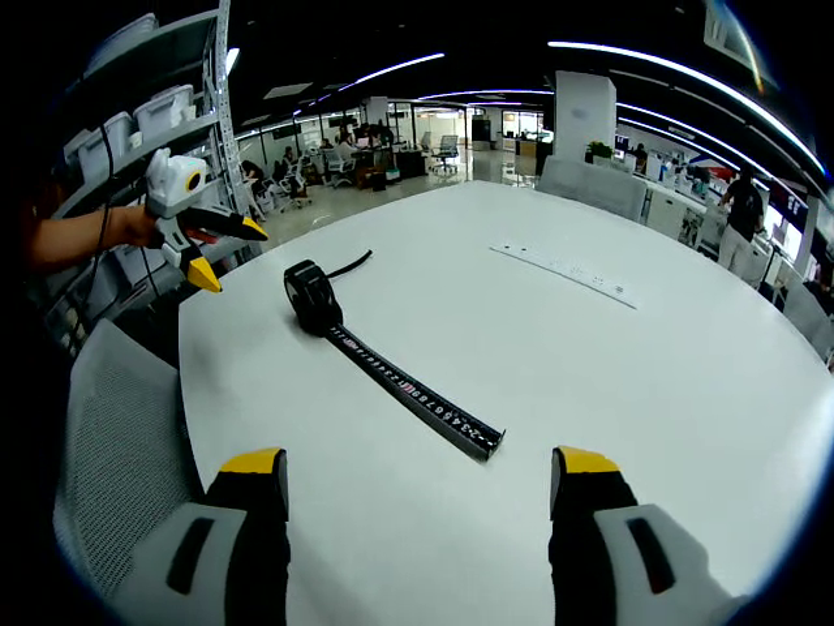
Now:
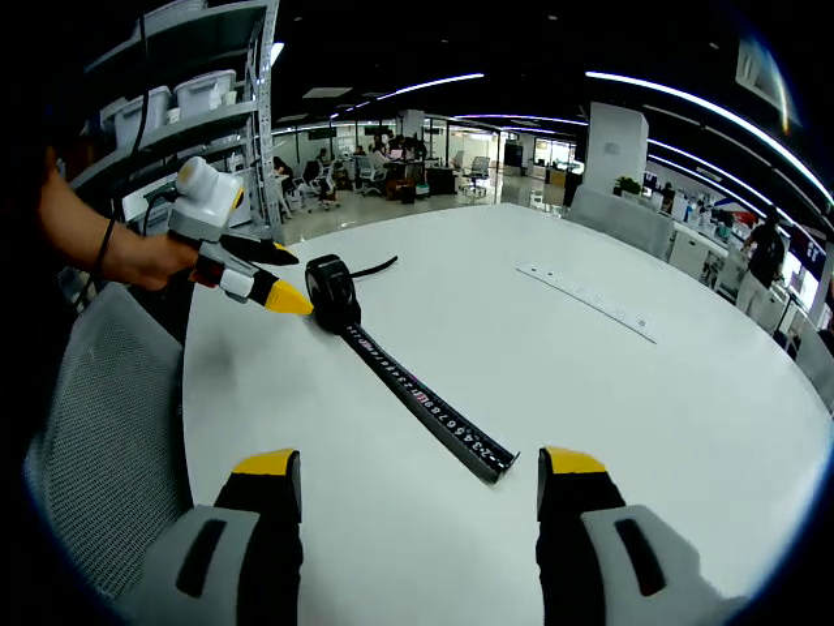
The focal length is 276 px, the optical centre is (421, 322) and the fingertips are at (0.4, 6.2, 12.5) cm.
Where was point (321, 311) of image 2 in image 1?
[303, 316]
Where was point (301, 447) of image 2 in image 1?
[286, 446]
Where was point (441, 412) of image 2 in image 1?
[428, 400]
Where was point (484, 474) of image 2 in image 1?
[474, 452]
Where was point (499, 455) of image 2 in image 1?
[487, 435]
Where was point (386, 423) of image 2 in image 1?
[375, 415]
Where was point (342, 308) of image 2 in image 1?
[323, 311]
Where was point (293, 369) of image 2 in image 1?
[284, 375]
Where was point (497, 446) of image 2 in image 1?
[484, 426]
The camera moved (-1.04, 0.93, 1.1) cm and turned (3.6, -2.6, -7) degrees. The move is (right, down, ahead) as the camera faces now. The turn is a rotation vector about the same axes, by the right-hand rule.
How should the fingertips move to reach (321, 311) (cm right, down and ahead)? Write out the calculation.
Match in image 1: (303, 316)
Lens distortion: small
With the camera's turn undone = (303, 316) rotated by (-3.6, 2.6, 7) degrees = (318, 320)
Shift in y = 320 - 311 = 9 px, too small to triangulate
Estimated depth: about 34.0 cm
Right of the camera: about -13.0 cm
Down from the camera: about -1.5 cm
Offset = (right, down, depth) - fingertips = (-13.0, -1.5, 34.0) - (0.4, 6.2, 12.5) = (-13.4, -7.7, 21.5) cm
Between the fingers? no
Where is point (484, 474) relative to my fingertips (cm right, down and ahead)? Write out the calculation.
Match in image 1: (474, 452)
Lens distortion: too large to triangulate
Estimated depth: about 18.9 cm
Right of the camera: about 4.9 cm
Down from the camera: about 11.8 cm
Offset = (right, down, depth) - fingertips = (4.9, 11.8, 18.9) - (0.4, 6.2, 12.5) = (4.5, 5.6, 6.4) cm
Between the fingers? no
